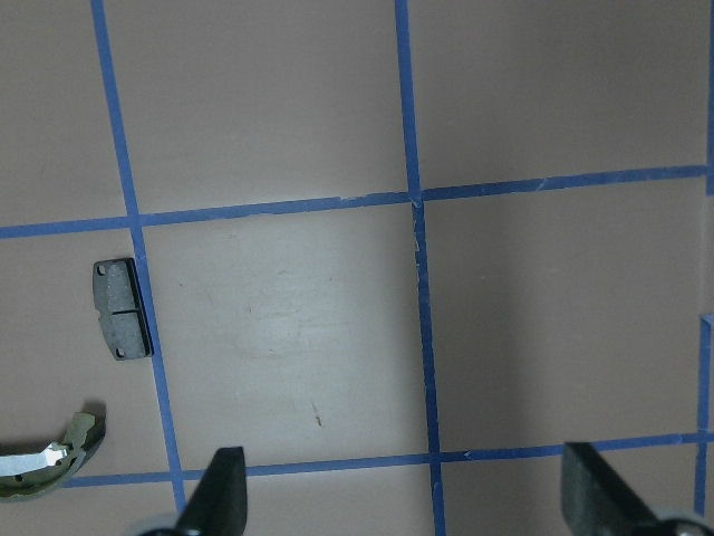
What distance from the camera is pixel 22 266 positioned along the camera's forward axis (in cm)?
44.7

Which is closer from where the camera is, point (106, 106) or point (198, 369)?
point (106, 106)

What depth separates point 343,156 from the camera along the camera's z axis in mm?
425

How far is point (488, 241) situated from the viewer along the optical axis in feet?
1.429

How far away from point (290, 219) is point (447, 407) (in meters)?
0.217

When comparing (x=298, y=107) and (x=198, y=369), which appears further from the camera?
(x=198, y=369)

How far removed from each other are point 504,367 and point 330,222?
199 mm

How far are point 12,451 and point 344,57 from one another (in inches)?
18.35

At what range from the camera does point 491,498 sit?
0.480 metres

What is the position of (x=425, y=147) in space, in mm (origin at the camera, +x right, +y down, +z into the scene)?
(52, -97, 422)

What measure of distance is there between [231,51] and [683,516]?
57.2cm

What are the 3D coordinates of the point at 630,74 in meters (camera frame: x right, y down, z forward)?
(0.213, -0.153, 0.408)

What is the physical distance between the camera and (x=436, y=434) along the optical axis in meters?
0.469

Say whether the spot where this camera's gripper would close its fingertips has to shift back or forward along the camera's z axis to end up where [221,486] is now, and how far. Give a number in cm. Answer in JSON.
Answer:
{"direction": "back", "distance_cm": 3.8}

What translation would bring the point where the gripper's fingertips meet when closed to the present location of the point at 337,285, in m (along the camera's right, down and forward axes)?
(-0.033, -0.043, 0.285)

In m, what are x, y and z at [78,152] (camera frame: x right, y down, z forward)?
(-0.235, -0.095, 0.428)

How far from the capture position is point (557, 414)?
0.463 meters

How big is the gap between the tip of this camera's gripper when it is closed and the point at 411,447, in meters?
0.331

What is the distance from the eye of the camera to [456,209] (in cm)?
43.1

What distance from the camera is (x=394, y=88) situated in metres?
0.414

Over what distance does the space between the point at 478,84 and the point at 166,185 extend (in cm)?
26.8

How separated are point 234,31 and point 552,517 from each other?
1.674 feet

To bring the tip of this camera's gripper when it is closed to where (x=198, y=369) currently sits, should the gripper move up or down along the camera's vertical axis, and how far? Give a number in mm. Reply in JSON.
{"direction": "down", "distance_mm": 33}

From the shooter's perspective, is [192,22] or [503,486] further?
[503,486]

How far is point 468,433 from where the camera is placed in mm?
468
